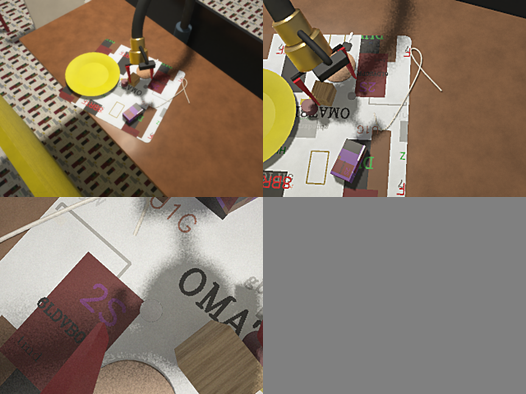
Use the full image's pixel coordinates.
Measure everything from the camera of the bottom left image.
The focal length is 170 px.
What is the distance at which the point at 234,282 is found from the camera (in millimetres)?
140

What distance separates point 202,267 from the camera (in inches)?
5.78

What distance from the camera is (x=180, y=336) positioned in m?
0.148

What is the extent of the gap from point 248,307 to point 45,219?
0.206 metres

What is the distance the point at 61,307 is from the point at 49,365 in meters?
0.054

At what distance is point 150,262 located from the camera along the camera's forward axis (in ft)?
0.513

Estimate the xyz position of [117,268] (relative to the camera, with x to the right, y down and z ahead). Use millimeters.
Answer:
(-11, -26, 162)

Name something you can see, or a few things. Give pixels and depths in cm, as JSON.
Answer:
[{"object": "block", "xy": [220, 367], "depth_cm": 10.1}, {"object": "coaster", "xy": [132, 391], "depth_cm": 15.0}]

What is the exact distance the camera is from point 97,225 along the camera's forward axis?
168 mm

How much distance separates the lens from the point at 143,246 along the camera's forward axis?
0.520 ft

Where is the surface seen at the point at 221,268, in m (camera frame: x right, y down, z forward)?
(0.083, -0.024, 0.143)

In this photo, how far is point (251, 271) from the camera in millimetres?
138

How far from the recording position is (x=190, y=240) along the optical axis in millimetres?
150
